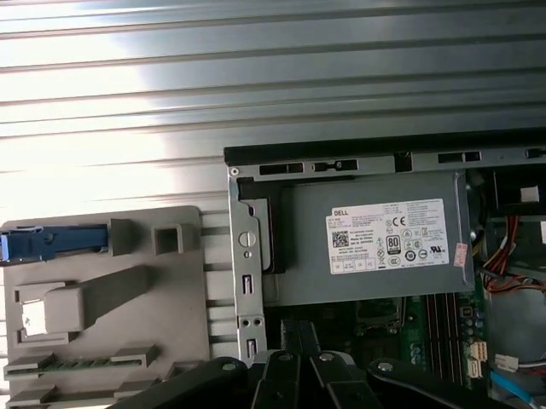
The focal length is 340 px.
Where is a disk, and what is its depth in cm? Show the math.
Location: (53, 242)
Endpoints: (52, 225), (55, 258)
Span in the image = √((55 − 52)² + (258 − 225)²) = 33 px
Actual span ≈ 2.5 cm
Depth = focal length × actual span ÷ span in the image = 340 × 2.5 ÷ 33 = 25.8 cm
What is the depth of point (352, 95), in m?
0.381
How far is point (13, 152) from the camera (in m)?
0.377
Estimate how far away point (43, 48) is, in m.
0.381
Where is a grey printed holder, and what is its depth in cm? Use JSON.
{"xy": [128, 298], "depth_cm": 32.1}
